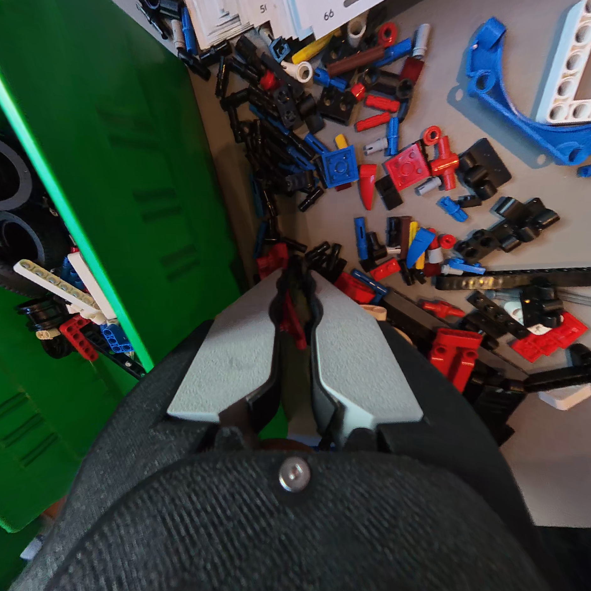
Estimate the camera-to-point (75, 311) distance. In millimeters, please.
207 mm
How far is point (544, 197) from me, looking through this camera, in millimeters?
123 mm
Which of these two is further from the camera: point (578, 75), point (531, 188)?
point (531, 188)
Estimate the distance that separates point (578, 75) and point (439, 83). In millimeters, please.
49 mm
